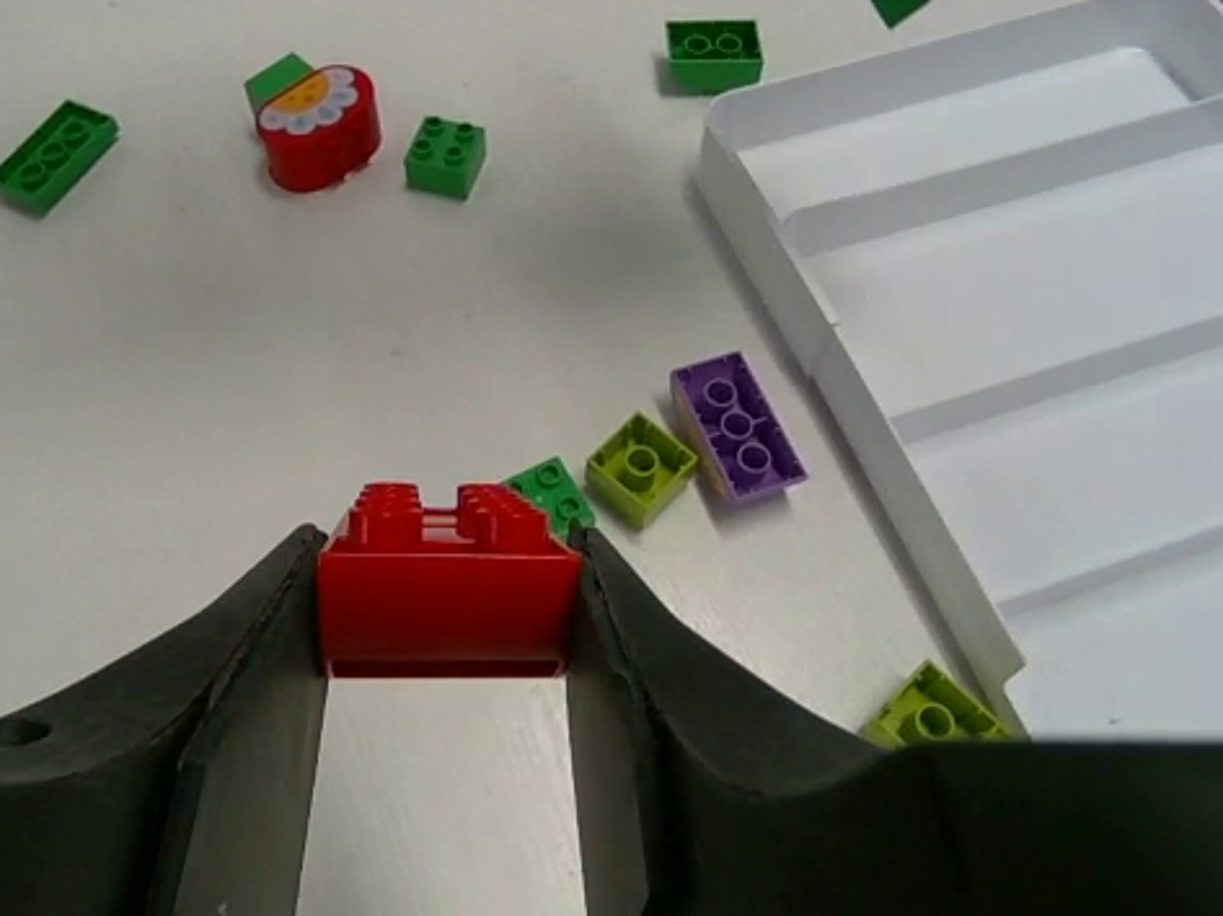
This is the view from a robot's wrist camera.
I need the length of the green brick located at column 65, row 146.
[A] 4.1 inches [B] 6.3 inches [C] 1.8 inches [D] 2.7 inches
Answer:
[D]
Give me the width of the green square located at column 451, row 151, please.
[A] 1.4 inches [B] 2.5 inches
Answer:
[A]
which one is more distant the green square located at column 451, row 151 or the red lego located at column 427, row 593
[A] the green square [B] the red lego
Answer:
[A]
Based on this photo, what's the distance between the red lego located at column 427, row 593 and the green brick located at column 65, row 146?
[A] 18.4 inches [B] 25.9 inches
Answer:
[A]
